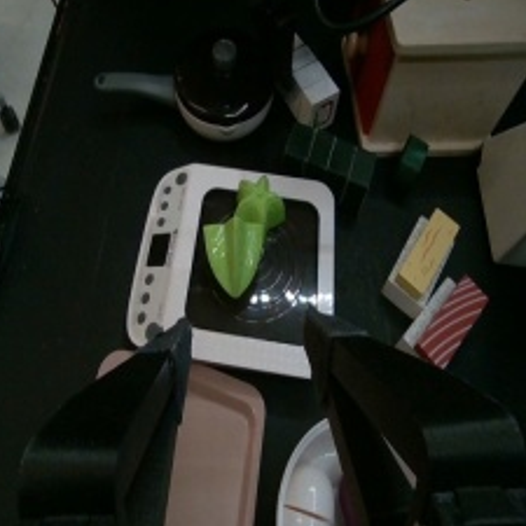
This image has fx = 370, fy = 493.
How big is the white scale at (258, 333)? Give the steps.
Actual size ≈ 18.2 cm
Opposite edges: (142, 252), (333, 283)
Apparent size = √((333 − 142)² + (283 − 252)²) = 193 px
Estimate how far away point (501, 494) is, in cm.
7.0
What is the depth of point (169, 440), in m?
0.118
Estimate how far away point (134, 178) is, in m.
0.410
